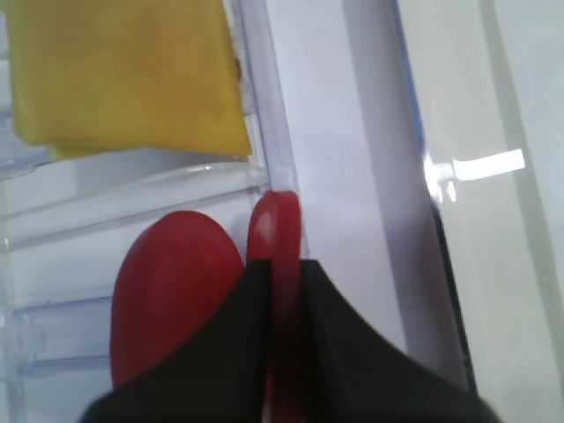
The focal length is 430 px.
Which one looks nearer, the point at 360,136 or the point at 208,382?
the point at 208,382

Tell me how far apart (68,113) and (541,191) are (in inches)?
5.92

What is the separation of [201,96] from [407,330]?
11.8 centimetres

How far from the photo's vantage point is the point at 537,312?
0.14 meters

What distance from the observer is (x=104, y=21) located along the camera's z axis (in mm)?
134

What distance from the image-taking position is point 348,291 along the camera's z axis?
0.17 metres

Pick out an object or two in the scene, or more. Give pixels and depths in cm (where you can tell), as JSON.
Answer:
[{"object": "red tomato slice", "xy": [275, 225]}, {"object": "yellow cheese slice", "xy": [123, 75], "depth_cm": 13.7}]

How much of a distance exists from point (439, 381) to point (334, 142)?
0.397ft

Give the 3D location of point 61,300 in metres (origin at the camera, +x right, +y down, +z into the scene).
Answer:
(-0.113, 0.056, 0.222)

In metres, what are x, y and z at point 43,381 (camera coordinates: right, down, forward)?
(-0.124, 0.098, 0.225)

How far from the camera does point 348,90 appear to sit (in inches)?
6.83

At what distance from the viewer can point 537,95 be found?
0.488ft

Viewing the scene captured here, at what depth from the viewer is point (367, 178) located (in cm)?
17.0

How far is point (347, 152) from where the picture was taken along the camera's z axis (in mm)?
173

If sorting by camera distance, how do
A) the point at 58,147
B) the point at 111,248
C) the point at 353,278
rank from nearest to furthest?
the point at 58,147 → the point at 353,278 → the point at 111,248

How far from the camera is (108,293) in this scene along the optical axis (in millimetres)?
213

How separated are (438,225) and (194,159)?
4.28 inches

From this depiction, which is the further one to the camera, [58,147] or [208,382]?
[58,147]
